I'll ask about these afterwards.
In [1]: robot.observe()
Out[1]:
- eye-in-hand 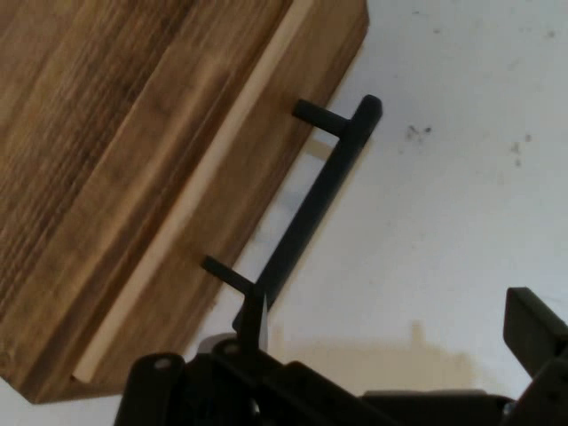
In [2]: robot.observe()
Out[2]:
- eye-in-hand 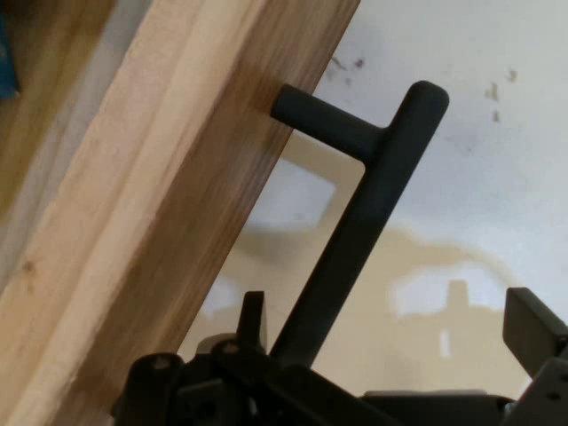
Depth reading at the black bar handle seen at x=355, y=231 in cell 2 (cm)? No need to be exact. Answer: About 17cm.
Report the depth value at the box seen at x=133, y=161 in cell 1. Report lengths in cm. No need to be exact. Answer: 32cm.
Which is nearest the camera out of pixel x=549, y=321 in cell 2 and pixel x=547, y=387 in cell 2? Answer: It looks like pixel x=547, y=387 in cell 2 is nearer.
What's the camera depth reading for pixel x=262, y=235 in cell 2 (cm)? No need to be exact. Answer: I'd say 26cm.
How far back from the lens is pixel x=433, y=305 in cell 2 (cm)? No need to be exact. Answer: That's 24cm.
